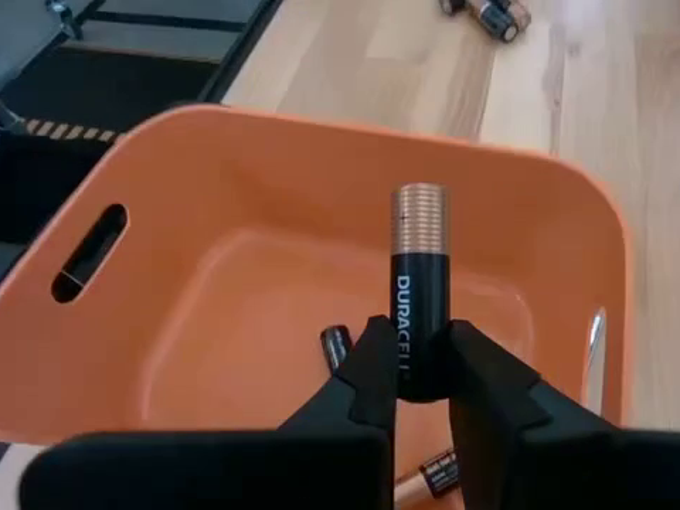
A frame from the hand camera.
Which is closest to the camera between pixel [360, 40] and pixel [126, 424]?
Pixel [126, 424]
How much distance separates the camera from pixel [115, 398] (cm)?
20.9 centimetres
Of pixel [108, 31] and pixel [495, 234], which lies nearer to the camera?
Pixel [495, 234]
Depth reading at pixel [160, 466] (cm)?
3.7 centimetres
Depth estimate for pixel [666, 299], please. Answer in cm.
20.5 centimetres
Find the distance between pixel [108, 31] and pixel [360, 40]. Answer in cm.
198.7 centimetres
